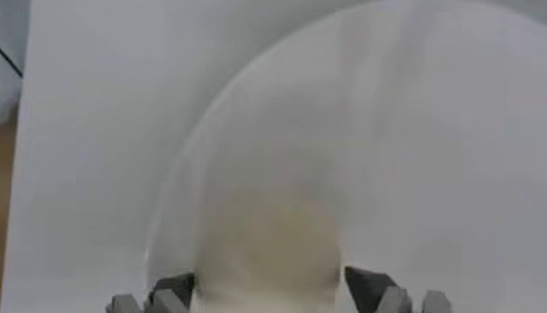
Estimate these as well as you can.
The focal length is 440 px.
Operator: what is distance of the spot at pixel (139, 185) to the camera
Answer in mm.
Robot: Maybe 238 mm.
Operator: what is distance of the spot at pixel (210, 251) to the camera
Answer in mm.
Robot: Maybe 233 mm.
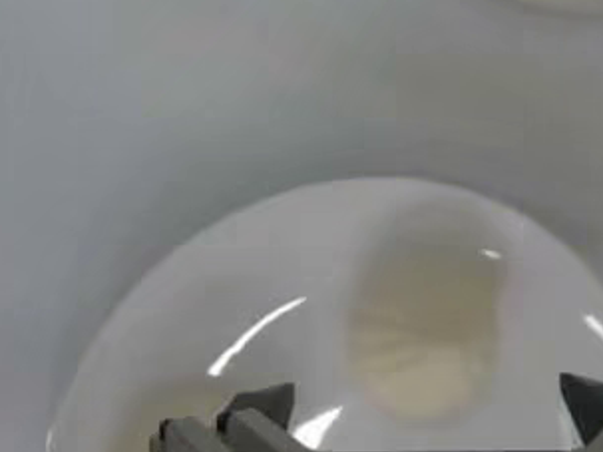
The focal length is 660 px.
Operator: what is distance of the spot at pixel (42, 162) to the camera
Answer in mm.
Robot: Maybe 327 mm.
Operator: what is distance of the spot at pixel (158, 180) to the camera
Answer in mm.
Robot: Maybe 332 mm.
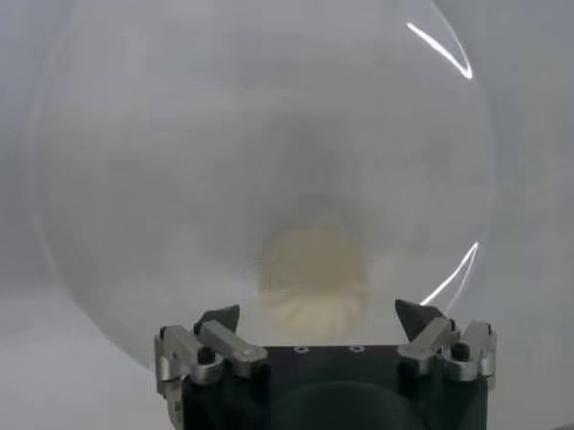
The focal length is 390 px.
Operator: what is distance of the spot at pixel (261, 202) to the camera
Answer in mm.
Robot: Maybe 273 mm.
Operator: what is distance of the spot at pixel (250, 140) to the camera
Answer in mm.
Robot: Maybe 270 mm.
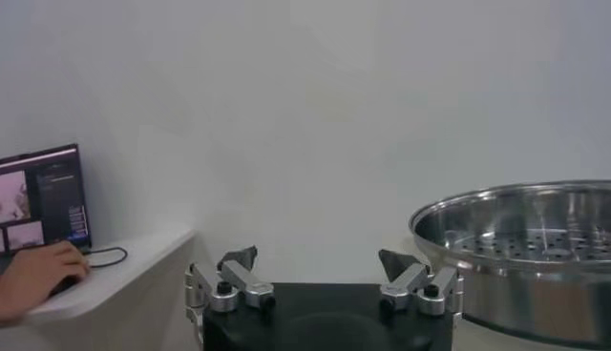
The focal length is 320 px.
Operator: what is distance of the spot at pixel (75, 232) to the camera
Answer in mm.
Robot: Maybe 739 mm.
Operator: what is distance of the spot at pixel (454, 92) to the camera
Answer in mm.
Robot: Maybe 652 mm.
